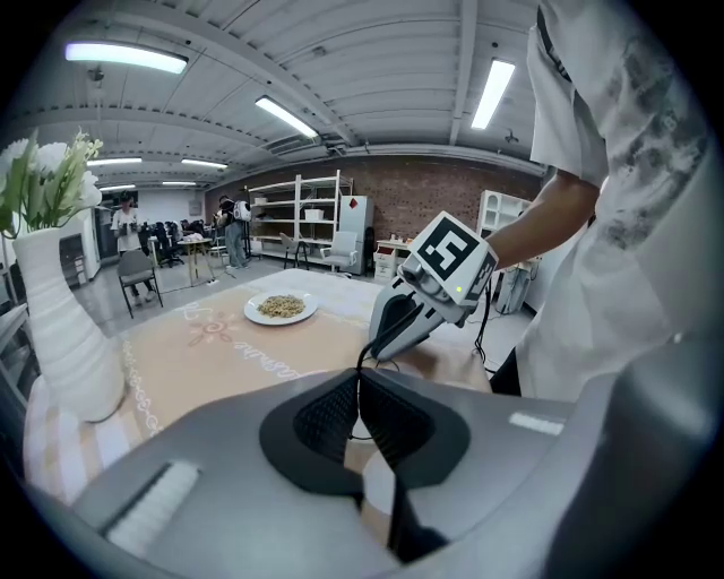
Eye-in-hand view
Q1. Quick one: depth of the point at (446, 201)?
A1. I'd estimate 295.1 centimetres.

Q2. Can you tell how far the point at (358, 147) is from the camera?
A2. 297.8 centimetres.

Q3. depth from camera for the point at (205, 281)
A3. Roughly 241.3 centimetres.

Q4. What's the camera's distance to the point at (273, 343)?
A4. 24.6 centimetres or so.

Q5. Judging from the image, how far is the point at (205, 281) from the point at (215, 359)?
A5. Straight line: 331.0 centimetres.

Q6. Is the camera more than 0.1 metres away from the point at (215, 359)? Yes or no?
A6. Yes.

